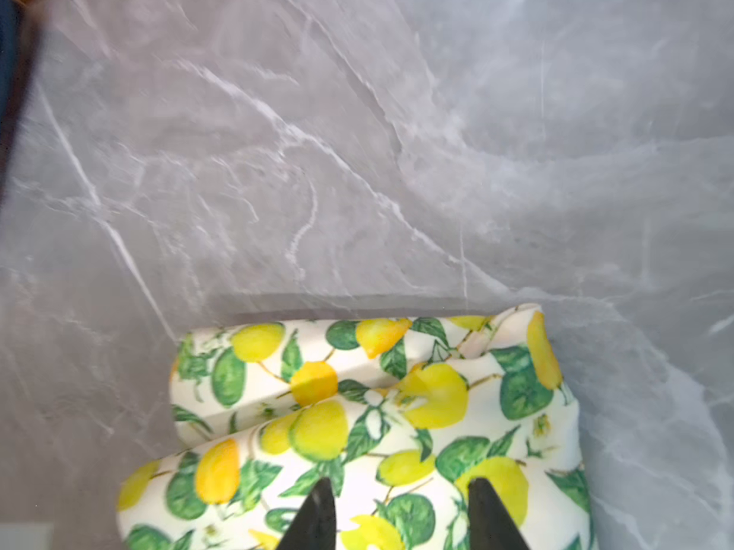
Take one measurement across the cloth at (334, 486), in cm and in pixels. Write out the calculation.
Physical size ≈ 18.0 cm
Edge pixels: (118, 501), (583, 469)
Size in the image = √((583 − 118)² + (501 − 469)²) = 466 px
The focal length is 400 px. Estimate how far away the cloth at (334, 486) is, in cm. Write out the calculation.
Distance from the camera = focal length × physical size ÷ size in the image = 400 × 18.0 ÷ 466 = 15.5 cm
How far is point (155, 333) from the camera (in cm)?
23.8
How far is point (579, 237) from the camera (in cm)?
15.8
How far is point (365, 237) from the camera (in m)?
0.195
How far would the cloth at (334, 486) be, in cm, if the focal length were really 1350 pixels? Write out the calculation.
Distance from the camera = focal length × physical size ÷ size in the image = 1350 × 18.0 ÷ 466 = 52.1 cm
